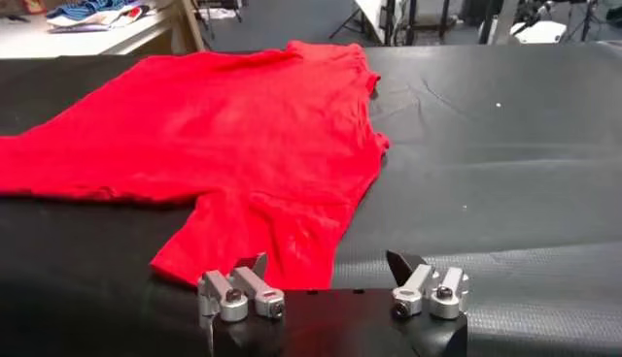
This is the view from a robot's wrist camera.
> What's the 3D distance the spot at (x=314, y=215) to the spot at (x=364, y=149)? Measure in inches.
4.7
> how far away is the spot at (x=364, y=149) from the camera in this shot
Measure in inches.
14.6
> Could you estimate how far the spot at (x=287, y=202) is from the camera? Measure in inches.
12.3
> camera to the spot at (x=344, y=214) distance pls
Measure in inches.
11.7
> Depth of the spot at (x=356, y=142) minus depth of the spot at (x=583, y=232)? Measure in inches.
4.2
> Next: depth of the spot at (x=159, y=110) minus depth of the spot at (x=314, y=215). Measure in inches.
7.4
> distance the spot at (x=583, y=232) and the spot at (x=287, y=202)
Measure in inches.
10.4
